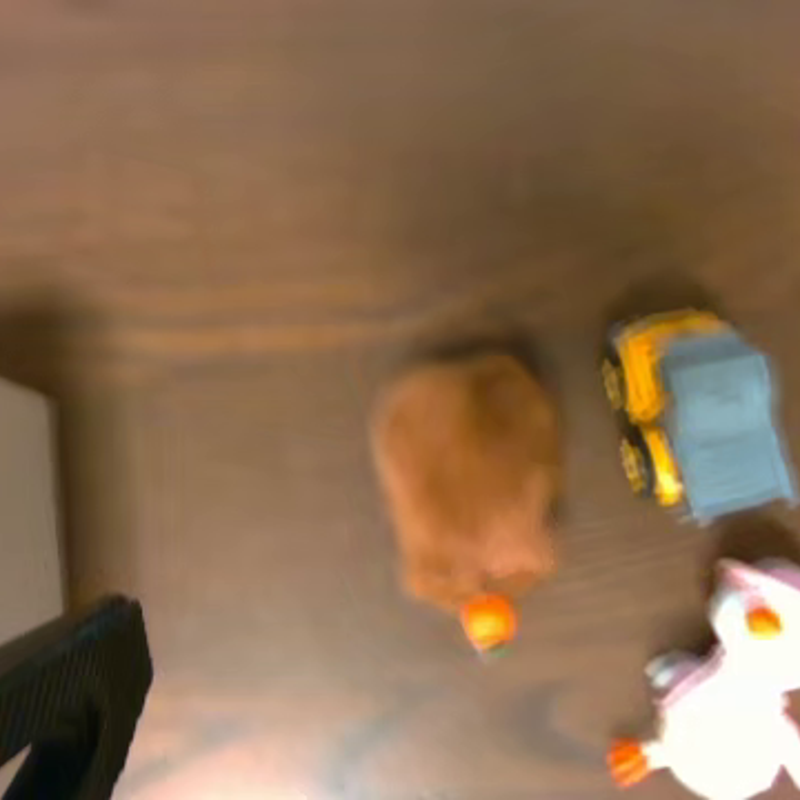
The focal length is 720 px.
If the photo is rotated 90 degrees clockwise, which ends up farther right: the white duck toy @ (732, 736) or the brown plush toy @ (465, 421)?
the brown plush toy
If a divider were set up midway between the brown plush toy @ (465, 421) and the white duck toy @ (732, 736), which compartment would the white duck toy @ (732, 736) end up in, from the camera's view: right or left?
right
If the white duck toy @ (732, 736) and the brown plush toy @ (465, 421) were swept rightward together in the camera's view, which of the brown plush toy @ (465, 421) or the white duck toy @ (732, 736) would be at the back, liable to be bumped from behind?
the brown plush toy
